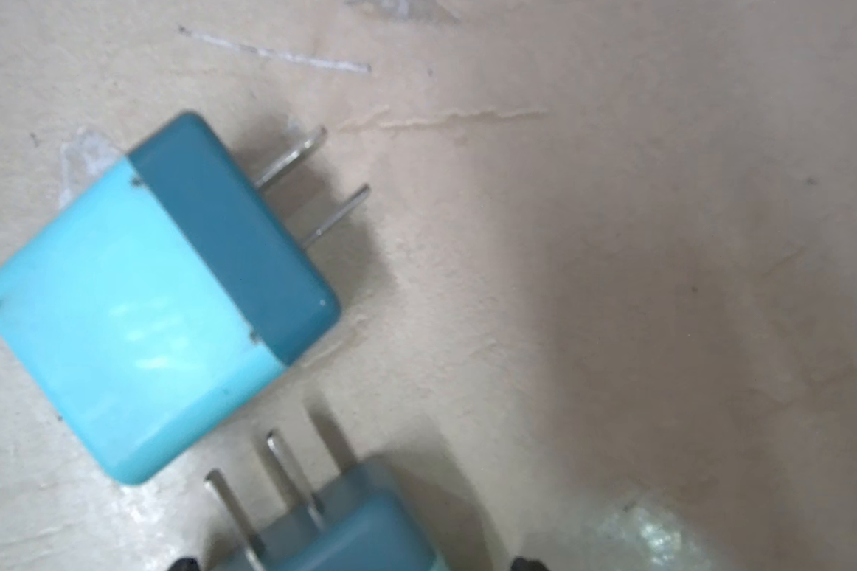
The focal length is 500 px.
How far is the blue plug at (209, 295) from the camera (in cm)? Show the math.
True span ~ 3.9 cm
Edge pixels: (109, 169), (274, 378)
Span in pixels = sqrt((274 - 109)**2 + (378 - 169)**2) = 266 px
Distance from the camera = focal length * true span / span in pixels = 500 * 3.9 / 266 = 7.3 cm
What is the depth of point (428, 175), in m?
0.107
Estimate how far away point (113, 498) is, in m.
0.102
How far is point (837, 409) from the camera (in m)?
0.110
